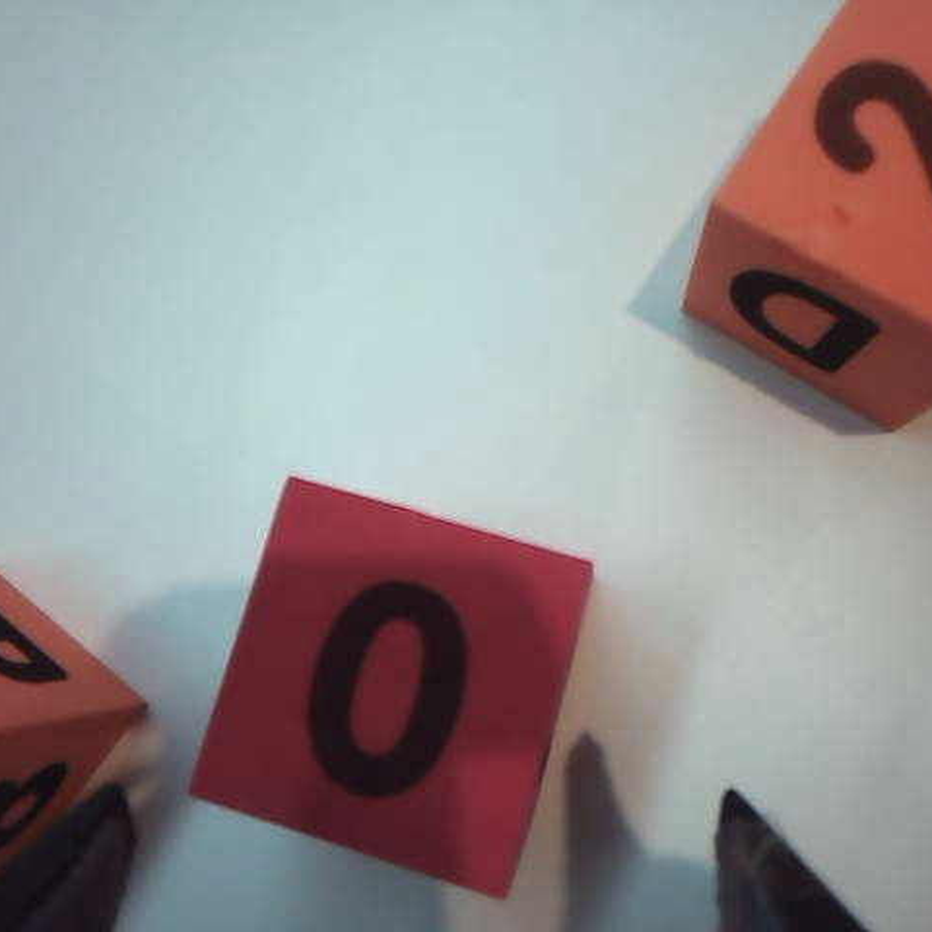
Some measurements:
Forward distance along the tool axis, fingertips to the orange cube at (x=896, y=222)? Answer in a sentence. Along where the gripper points, the separation between its tips and the orange cube at (x=896, y=222) is 7.4 cm.
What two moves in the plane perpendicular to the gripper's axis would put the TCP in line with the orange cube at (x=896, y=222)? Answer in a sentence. The sideways and vertical offset from the gripper's axis to the orange cube at (x=896, y=222) is 6.9 cm right and 4.6 cm up.
